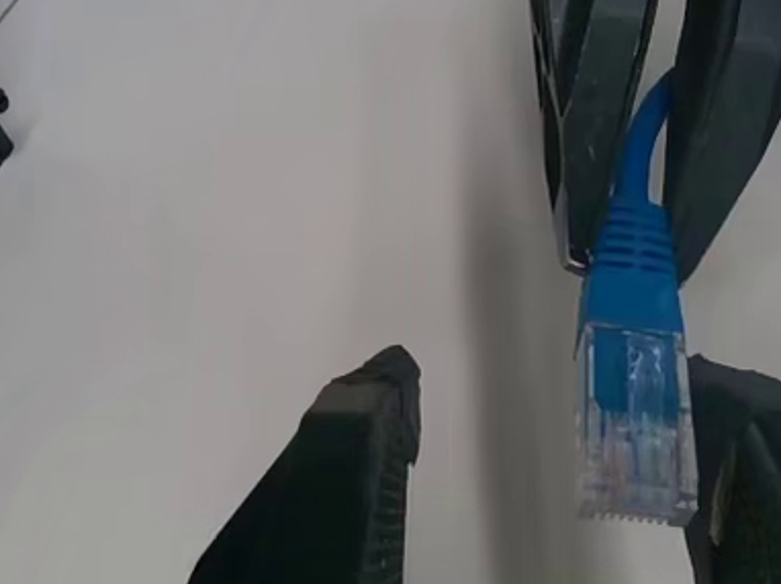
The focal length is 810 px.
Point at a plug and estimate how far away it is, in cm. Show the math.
Location: (634, 413)
Edge pixels: (577, 360), (685, 360)
Span in pixels = 685 - 577 = 108 px
True span ~ 1.1 cm
Depth = focal length * true span / span in pixels = 810 * 1.1 / 108 = 8.3 cm
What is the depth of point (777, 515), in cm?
7.0
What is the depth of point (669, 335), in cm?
8.4
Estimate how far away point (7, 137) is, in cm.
28.8
